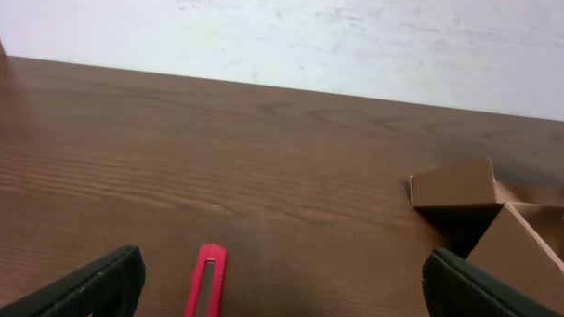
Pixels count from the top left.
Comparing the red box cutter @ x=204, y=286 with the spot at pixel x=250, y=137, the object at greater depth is the spot at pixel x=250, y=137.
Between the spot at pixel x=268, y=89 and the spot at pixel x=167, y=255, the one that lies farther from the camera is the spot at pixel x=268, y=89.
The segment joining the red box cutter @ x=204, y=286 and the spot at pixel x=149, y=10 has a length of 48.4 centimetres.
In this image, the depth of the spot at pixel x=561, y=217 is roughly 23.3 centimetres.
